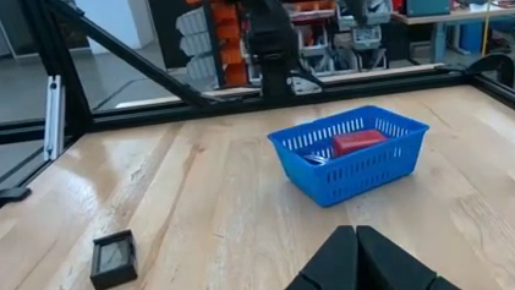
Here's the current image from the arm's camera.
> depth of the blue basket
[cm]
approximately 41.0 cm
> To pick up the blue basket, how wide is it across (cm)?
approximately 16.2 cm
